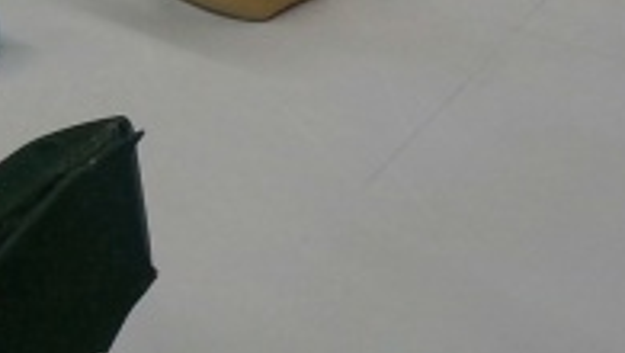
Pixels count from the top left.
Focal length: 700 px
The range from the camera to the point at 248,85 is twenty-eight centimetres.
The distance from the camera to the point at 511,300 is nineteen centimetres.
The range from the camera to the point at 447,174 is twenty-three centimetres.
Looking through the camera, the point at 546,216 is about twenty-two centimetres away.
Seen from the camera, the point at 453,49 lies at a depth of thirty centimetres.
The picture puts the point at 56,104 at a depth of twenty-eight centimetres.
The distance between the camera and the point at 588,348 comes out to eighteen centimetres.
